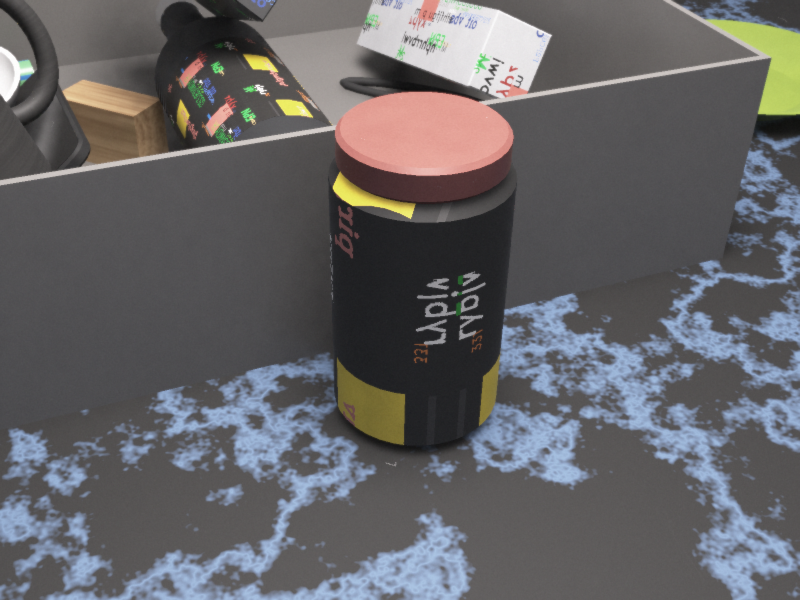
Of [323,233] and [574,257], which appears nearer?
[323,233]

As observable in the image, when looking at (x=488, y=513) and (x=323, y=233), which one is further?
(x=323, y=233)

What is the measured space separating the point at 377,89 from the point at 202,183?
0.332 meters

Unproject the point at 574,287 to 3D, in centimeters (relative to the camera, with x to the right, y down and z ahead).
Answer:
(9.4, -0.7, 54.1)

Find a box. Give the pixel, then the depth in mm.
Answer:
(457,43), 625 mm

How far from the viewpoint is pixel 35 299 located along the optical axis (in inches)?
16.56

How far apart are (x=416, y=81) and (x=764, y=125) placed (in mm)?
252

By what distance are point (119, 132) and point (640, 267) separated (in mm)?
323

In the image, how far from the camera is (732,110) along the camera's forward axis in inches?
20.19

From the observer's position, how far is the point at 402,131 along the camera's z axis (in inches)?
15.23

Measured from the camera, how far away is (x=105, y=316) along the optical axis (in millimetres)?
438

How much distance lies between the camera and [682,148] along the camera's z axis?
51.4cm

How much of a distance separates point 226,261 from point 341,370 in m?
0.071

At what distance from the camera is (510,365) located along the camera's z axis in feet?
1.617

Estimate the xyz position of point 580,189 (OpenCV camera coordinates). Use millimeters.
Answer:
(90, -55, 503)

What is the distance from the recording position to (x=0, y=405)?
443 mm

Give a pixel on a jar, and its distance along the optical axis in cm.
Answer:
(419, 263), 38.2 cm

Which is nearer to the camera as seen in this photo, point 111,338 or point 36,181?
point 36,181

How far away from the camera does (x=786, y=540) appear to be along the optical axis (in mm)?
407
